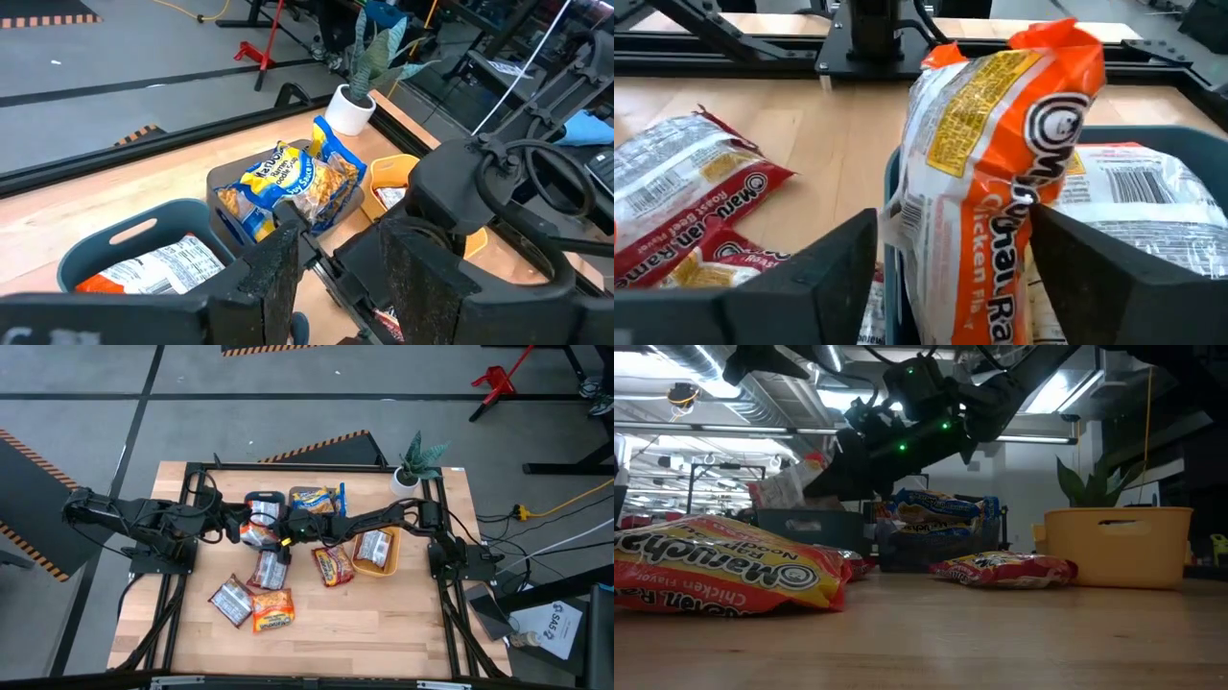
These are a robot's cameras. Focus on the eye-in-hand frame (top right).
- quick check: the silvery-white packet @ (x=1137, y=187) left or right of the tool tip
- Right.
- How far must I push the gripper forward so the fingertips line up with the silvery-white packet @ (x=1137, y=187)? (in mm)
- ~36 millimeters.
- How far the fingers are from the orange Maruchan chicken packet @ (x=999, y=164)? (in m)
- ~0.037 meters.
